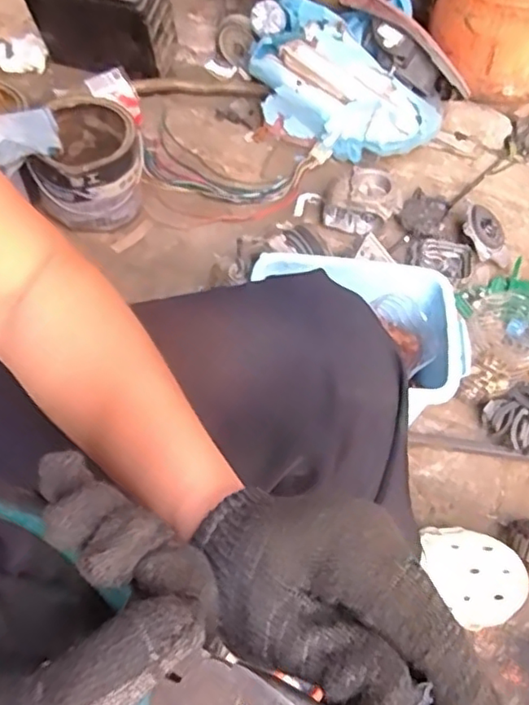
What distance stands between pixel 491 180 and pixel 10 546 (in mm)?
1017

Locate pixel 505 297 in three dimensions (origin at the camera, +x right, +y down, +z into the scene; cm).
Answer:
(32.8, -7.5, 80.6)

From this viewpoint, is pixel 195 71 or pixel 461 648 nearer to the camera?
pixel 461 648

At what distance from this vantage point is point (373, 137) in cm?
106.4

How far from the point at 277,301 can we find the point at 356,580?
20.6 cm

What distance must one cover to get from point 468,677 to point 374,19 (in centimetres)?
115.0

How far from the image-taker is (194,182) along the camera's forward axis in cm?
108.9

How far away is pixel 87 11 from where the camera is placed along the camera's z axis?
106.8 cm

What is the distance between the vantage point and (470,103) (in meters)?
1.163

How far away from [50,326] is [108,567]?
0.585 ft

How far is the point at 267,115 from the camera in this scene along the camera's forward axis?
3.595ft

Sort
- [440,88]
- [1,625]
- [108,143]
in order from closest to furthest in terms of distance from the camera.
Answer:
[1,625]
[108,143]
[440,88]

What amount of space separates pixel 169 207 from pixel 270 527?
0.892 meters

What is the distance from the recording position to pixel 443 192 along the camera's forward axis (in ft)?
3.601

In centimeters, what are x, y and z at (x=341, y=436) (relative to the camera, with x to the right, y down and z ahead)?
(4.6, 5.0, 36.0)

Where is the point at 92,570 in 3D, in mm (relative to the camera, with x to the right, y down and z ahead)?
(-56, 71, 206)

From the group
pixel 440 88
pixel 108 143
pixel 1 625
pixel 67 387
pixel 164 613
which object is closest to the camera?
pixel 164 613

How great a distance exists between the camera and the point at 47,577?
0.242 m

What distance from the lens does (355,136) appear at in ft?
3.518

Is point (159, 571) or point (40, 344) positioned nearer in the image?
point (159, 571)

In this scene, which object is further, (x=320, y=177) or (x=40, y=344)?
(x=320, y=177)

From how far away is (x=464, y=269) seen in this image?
99.7cm

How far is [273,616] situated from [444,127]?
116.5 centimetres
